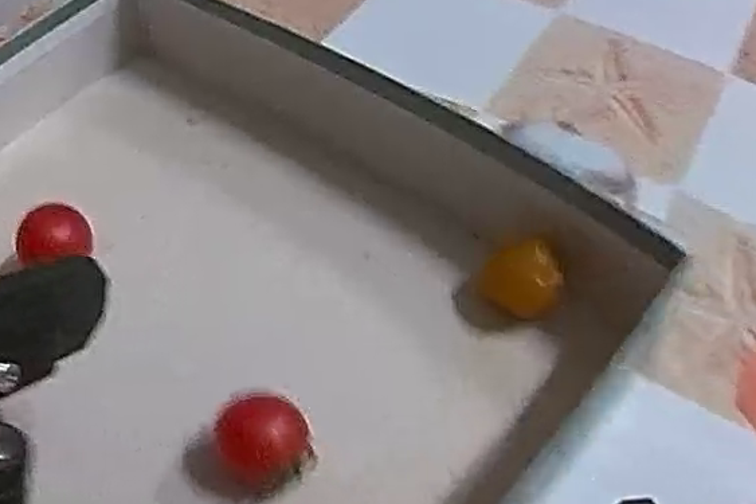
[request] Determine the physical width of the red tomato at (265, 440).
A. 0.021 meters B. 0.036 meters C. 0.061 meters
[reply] A.
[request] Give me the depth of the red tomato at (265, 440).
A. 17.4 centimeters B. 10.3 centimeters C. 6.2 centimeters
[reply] A.
